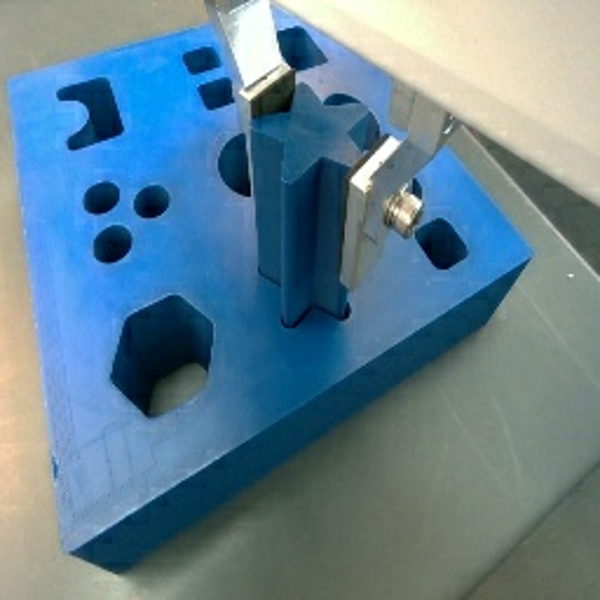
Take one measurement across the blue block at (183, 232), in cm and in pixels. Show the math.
Actual size ≈ 23.8 cm
Edge pixels: (68, 64), (320, 432)
Apparent size = √((320 - 68)² + (432 - 64)²) = 446 px
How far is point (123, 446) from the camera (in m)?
0.136
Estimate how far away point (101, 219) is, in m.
0.184
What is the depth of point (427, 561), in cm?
16.9
